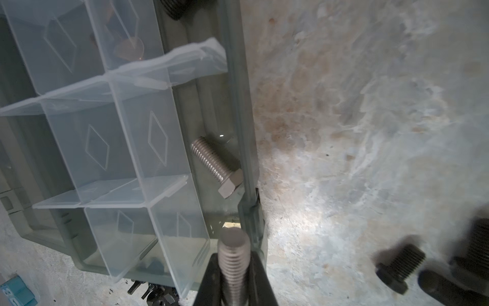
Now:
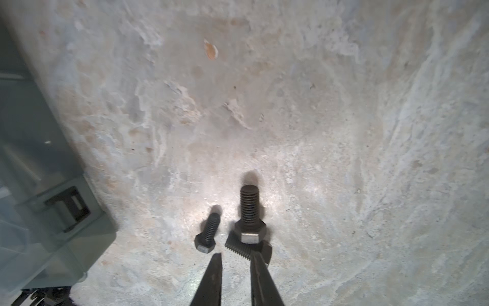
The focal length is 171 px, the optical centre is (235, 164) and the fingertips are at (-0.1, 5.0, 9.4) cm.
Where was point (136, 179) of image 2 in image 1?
[315, 188]
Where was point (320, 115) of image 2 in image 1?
out of view
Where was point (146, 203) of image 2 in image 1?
[315, 217]
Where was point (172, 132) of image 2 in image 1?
[392, 140]
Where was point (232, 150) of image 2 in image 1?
[478, 171]
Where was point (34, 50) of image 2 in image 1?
[254, 40]
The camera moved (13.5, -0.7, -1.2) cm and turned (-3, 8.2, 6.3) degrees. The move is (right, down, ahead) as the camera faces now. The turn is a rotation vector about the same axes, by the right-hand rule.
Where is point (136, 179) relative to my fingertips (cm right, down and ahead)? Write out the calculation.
Match in image 1: (315, 188)
Lens distortion: small
Without the rotation = (315, 188) rotated by (3, -8.2, -6.3) degrees = (288, 171)
Shift in x = 288 - 136 = 152 px
Pixels from centre = 288 - 235 = 53 px
Depth = (focal length * move right - pixels from centre * move ahead) / shift = (171 * 13.5 - 53 * (-1.2)) / 152 = (2308.5 - (-63.6)) / 152 = 2372.1 / 152 = 15.6 cm
Right of the camera ~ -9.0 cm
Down from the camera ~ 1.2 cm
From the fingertips = (right, down, depth) - fingertips = (-9.0, 1.2, 15.6) - (-0.1, 5.0, 9.4) = (-8.9, -3.8, 6.2) cm
Between the fingers? no
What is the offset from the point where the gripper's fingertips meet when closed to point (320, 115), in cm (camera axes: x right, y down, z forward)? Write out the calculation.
Match in image 1: out of view, so can't triangulate
Depth ~ 12.0 cm
Right of the camera = (x - centre x) * depth / focal length = (320 - 235) * 12.0 / 171 = 6.0 cm
Down from the camera = (y - centre y) * depth / focal length = (115 - 164) * 12.0 / 171 = -3.4 cm
From the fingertips = (right, down, depth) - fingertips = (6.0, -3.4, 12.0) - (-0.1, 5.0, 9.4) = (6.1, -8.4, 2.6) cm
Between the fingers? no
